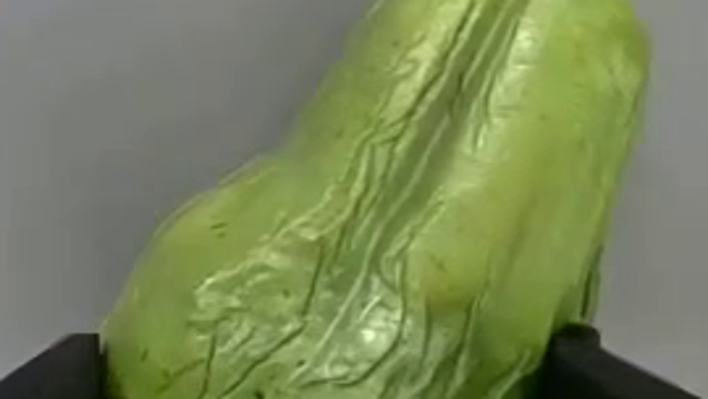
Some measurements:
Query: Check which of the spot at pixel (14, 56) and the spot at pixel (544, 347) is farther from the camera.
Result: spot at pixel (14, 56)
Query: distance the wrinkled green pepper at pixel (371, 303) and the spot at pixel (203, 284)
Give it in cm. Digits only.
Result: 1.9
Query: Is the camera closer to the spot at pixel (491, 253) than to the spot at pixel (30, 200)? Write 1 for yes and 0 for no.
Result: 1
